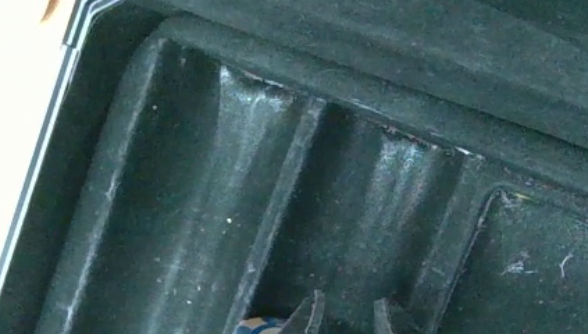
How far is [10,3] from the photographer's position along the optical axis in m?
0.219

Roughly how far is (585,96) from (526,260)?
0.194 ft

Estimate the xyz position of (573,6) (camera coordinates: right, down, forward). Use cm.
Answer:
(5.4, -3.1, 11.1)

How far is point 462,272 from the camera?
15.9 cm

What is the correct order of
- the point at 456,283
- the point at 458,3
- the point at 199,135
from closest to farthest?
1. the point at 458,3
2. the point at 456,283
3. the point at 199,135

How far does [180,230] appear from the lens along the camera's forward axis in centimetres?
19.1

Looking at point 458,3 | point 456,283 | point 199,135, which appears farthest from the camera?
point 199,135

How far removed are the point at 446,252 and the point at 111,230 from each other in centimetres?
9.4

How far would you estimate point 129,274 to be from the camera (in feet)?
0.616

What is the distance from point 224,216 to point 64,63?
6.3cm

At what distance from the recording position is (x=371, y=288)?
16.4 cm

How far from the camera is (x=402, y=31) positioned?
0.395ft

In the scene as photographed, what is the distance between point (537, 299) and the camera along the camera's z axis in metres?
0.158

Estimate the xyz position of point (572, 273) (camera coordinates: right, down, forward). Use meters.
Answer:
(0.073, 0.028, 0.152)

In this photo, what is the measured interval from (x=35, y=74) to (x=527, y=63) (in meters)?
0.176

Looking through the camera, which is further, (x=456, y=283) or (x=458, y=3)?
(x=456, y=283)

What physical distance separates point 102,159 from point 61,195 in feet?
0.046

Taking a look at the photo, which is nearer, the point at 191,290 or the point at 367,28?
the point at 367,28

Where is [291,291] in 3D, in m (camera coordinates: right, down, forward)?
(0.000, 0.035, 0.172)

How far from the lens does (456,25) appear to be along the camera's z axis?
4.53 inches

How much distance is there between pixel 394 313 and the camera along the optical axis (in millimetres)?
122

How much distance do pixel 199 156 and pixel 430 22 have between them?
9.1 centimetres
